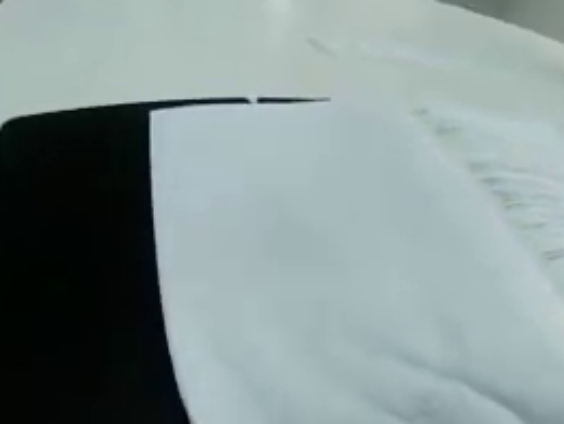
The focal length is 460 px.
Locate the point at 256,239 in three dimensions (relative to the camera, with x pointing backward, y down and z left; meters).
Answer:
(-0.210, 0.012, 0.012)

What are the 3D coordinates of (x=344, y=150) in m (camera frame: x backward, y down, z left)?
(-0.284, -0.039, -0.038)

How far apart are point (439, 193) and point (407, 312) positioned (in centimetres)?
10.2

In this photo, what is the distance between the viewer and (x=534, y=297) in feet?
0.64

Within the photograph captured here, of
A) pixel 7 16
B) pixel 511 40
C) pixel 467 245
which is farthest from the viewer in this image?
pixel 511 40

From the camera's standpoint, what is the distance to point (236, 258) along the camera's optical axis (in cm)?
19.8

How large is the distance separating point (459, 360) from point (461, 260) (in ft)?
0.21

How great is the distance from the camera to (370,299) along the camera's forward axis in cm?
18.6

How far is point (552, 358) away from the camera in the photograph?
166 mm

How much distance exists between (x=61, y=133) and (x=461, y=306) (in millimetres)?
260

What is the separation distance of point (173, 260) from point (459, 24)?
871 mm

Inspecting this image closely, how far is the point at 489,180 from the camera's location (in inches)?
10.97

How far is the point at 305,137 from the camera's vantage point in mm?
292

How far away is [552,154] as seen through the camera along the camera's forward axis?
1.143ft

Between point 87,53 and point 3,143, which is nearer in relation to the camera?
point 3,143

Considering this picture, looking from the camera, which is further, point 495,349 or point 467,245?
point 467,245

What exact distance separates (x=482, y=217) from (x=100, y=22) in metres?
0.48

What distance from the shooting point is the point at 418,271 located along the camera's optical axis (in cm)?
20.2

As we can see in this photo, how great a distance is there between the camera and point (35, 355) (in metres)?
0.15

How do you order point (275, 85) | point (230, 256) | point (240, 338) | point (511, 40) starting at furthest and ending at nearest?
point (511, 40) > point (275, 85) > point (230, 256) > point (240, 338)

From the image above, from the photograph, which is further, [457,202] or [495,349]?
[457,202]

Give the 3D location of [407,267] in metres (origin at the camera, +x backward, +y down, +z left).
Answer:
(-0.205, 0.025, -0.058)

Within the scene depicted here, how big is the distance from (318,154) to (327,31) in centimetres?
33.3
